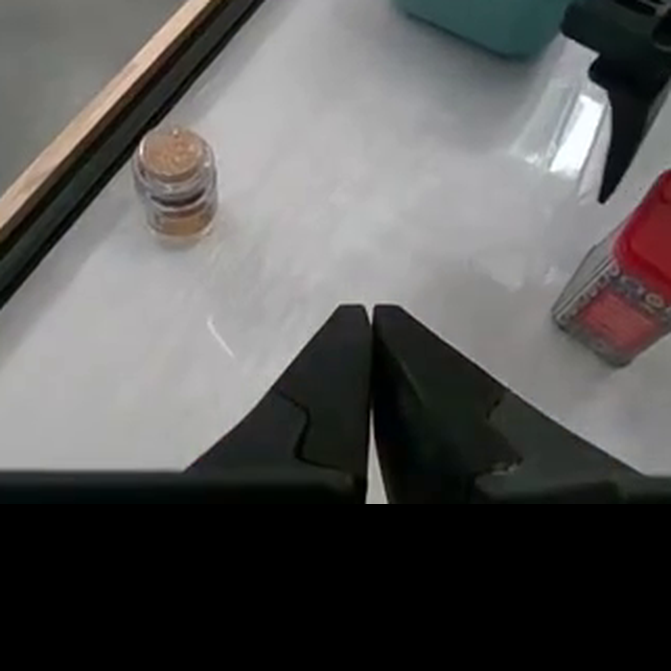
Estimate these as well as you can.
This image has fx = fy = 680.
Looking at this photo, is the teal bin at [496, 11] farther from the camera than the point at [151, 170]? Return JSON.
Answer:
{"value": true}
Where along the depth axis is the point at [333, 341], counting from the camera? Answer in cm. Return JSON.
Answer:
{"value_cm": 8.9}
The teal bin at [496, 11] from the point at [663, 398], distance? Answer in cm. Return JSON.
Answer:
{"value_cm": 24.3}
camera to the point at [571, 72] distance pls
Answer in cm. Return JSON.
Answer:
{"value_cm": 45.8}
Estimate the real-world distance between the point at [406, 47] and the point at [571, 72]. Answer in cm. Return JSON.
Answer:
{"value_cm": 11.3}
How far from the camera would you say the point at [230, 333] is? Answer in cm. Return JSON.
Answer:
{"value_cm": 34.4}
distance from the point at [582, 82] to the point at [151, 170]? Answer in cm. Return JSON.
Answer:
{"value_cm": 29.7}
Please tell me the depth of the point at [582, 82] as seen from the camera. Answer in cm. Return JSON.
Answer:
{"value_cm": 45.5}
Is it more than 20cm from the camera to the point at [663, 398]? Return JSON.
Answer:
{"value": true}
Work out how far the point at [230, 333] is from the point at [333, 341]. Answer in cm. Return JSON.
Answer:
{"value_cm": 26.2}
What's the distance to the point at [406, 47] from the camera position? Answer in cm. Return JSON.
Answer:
{"value_cm": 45.1}
